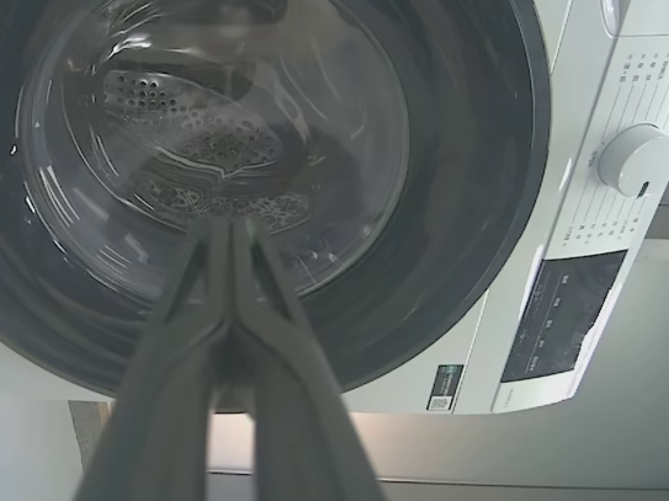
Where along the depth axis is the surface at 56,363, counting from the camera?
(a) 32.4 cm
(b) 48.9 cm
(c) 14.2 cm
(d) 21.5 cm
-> b
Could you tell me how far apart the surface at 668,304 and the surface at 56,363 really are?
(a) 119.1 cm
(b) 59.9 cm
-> a
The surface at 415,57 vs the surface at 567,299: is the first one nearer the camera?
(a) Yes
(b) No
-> a
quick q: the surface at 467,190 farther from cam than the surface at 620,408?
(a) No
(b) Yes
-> a
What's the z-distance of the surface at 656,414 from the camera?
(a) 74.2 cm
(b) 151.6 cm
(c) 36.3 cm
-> b
